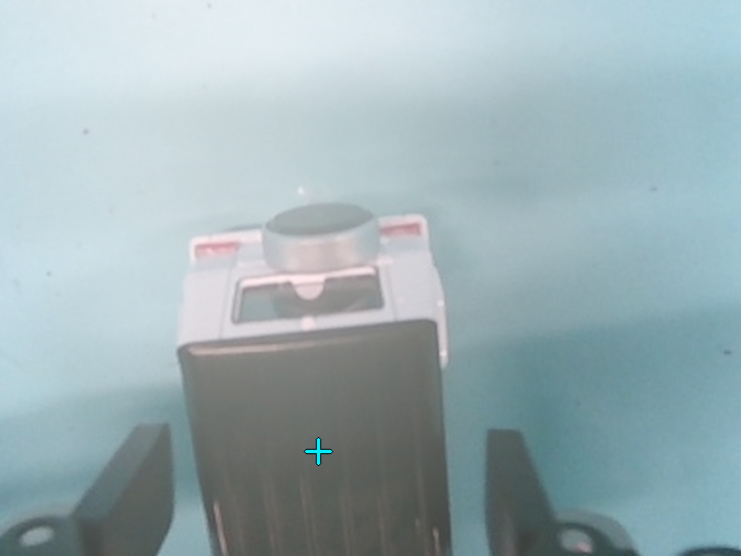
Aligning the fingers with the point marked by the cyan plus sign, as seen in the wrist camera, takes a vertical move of 0.7 inches up.
